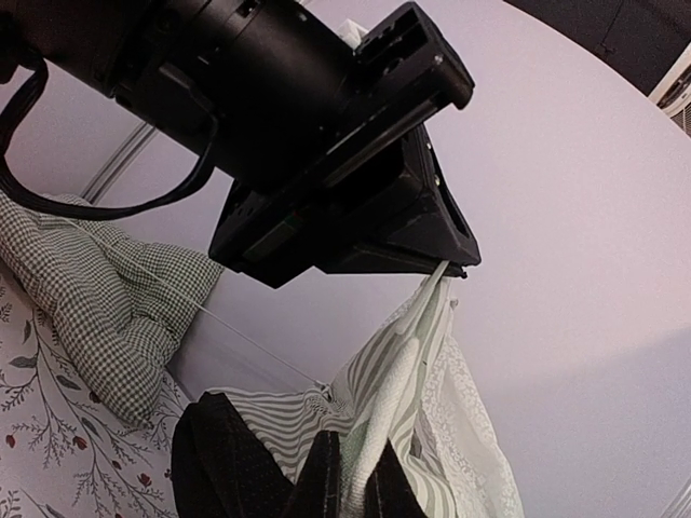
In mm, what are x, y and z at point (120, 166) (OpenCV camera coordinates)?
(-468, -186, 645)

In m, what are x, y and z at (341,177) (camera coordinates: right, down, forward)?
(-0.001, -0.019, 0.086)

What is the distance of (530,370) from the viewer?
1.484 ft

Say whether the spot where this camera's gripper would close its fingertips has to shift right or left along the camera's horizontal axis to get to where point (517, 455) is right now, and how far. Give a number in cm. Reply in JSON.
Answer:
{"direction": "right", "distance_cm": 23.5}

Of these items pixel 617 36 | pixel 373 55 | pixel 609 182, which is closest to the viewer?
pixel 373 55

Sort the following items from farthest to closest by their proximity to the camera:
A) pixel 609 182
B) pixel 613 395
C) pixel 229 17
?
pixel 609 182, pixel 613 395, pixel 229 17

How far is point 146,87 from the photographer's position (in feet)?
0.233

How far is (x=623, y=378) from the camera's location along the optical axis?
16.56 inches

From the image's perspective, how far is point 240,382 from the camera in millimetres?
506

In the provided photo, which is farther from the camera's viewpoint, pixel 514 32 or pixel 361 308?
pixel 514 32

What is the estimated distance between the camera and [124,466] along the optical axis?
0.897ft

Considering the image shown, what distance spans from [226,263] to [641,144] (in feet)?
2.336

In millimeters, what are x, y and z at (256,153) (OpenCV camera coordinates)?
(-22, -25, 86)

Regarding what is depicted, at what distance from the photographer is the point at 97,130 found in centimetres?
56.5

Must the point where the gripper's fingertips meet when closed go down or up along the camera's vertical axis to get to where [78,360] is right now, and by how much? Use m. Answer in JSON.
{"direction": "down", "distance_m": 0.055}

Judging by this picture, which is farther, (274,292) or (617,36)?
(617,36)

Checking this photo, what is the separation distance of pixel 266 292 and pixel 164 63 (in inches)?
19.01

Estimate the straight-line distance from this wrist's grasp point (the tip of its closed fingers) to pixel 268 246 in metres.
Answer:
0.061

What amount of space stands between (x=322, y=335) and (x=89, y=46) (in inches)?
18.65

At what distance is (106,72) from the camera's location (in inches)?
2.71

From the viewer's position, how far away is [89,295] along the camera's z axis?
33.2cm

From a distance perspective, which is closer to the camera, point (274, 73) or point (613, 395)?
point (274, 73)

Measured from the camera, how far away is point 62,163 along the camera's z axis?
1.783ft

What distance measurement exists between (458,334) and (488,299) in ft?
0.212

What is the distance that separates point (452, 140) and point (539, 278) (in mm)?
251

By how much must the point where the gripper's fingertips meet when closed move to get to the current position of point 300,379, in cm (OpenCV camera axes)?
(-6.7, 11.9, 40.3)

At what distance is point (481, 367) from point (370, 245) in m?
0.433
